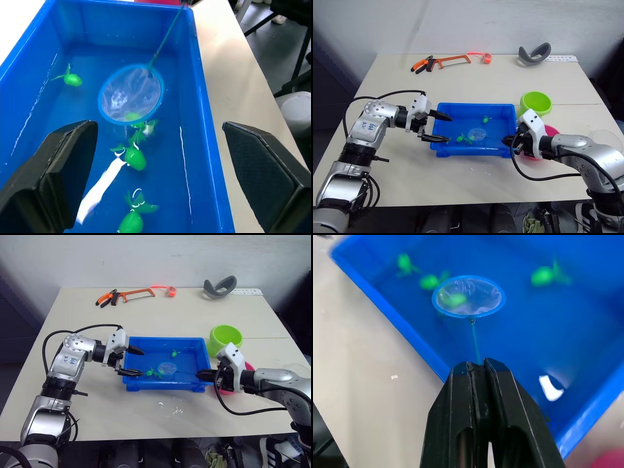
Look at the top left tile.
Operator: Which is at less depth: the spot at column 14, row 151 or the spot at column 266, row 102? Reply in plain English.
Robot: The spot at column 14, row 151 is closest.
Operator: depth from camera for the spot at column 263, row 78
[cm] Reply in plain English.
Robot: About 29.6 cm from the camera.
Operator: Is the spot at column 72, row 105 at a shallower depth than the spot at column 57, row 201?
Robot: No.
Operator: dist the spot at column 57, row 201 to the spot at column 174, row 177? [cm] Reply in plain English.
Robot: About 13.3 cm, straight-line.
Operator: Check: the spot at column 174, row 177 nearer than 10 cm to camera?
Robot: No.
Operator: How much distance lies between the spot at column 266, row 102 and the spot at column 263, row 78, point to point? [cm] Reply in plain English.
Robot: I'd say 5.3 cm.
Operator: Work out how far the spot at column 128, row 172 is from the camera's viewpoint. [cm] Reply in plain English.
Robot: The depth is 17.9 cm.
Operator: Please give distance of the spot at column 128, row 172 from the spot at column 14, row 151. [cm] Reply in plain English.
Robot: Close to 10.5 cm.
